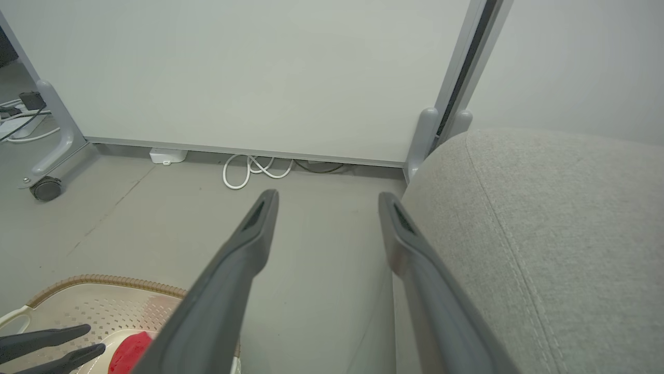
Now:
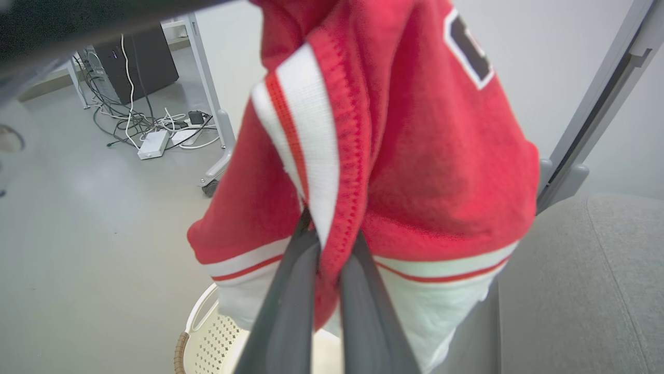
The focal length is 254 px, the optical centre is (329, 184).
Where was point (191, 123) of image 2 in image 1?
[26, 109]
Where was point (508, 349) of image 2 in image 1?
[400, 324]
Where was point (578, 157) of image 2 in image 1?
[461, 103]
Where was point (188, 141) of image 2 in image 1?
[19, 132]
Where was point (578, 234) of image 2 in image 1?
[457, 175]
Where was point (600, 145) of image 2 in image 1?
[480, 88]
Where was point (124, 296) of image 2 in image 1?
out of view
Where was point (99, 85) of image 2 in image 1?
out of view
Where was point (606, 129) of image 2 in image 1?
[484, 70]
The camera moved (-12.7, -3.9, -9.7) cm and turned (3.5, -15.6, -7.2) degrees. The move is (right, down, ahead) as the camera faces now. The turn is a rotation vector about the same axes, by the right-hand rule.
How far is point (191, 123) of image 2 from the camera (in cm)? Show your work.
In image 1: (26, 109)
Lens distortion: too large to triangulate
Depth ≈ 129.0 cm
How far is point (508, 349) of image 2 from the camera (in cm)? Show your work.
In image 1: (400, 324)
Lens distortion: too large to triangulate
Depth ≈ 37.5 cm
